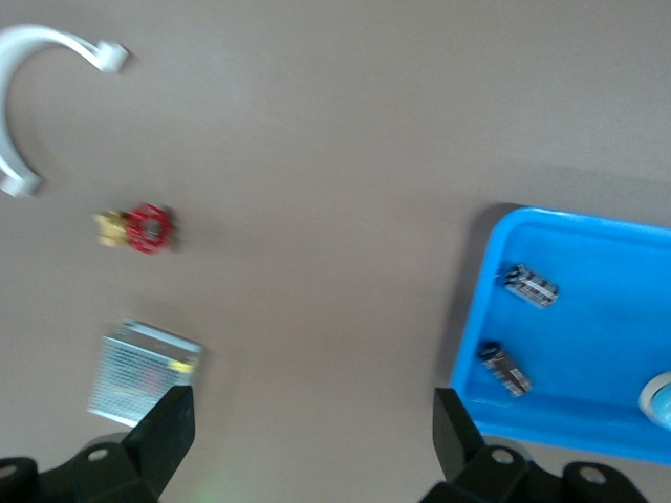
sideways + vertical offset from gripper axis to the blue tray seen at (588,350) The sideways and vertical offset from the gripper's axis to the blue tray seen at (588,350) is 295 millimeters right and 72 millimeters down.
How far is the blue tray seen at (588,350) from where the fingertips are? The blue tray seen at (588,350) is 421 millimeters away.
